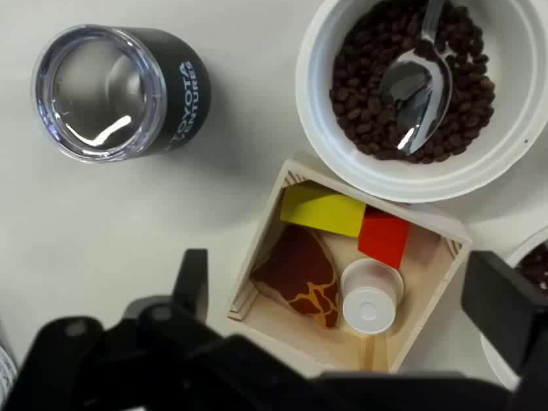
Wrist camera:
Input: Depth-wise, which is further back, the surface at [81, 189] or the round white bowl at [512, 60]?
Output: The surface at [81, 189]
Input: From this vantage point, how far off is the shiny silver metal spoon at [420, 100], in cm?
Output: 32.8 cm
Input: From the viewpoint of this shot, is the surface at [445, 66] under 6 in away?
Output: No
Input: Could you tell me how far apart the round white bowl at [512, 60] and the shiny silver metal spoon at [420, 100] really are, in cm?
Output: 6.2 cm
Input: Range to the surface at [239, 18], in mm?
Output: 368 mm
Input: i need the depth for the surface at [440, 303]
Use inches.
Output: 15.7 in
